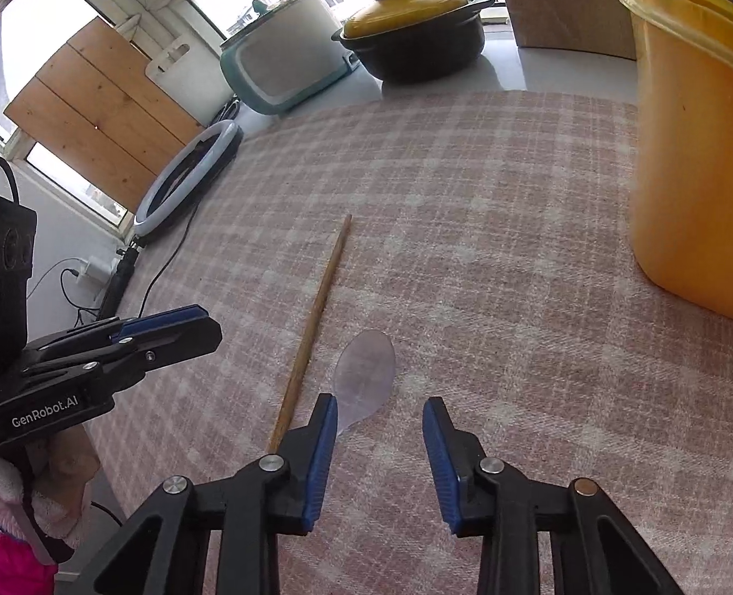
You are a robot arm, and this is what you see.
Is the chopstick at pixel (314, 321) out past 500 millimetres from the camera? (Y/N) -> N
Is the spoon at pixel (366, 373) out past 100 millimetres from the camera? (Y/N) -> Y
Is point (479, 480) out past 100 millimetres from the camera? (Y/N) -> N
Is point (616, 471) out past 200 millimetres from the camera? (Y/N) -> N
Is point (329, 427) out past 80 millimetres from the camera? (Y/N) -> Y
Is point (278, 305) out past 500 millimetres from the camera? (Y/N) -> N
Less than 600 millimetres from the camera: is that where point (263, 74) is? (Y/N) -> Y
